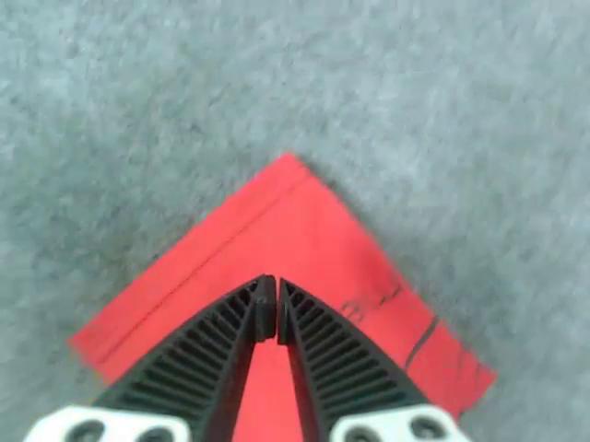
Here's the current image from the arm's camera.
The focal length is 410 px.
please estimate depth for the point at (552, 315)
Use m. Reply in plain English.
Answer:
From the viewpoint of this photo, the point at (552, 315) is 0.239 m away.
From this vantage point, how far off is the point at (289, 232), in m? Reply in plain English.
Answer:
The distance from the camera to the point at (289, 232) is 0.215 m.
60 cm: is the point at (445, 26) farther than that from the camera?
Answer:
no
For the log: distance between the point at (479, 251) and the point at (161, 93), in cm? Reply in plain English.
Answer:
The estimated distance from the point at (161, 93) to the point at (479, 251) is 19.1 cm.
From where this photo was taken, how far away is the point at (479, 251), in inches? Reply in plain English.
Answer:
Seen from the camera, the point at (479, 251) lies at a depth of 9.2 in.
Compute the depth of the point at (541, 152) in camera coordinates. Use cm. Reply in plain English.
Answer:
The depth of the point at (541, 152) is 23.8 cm.
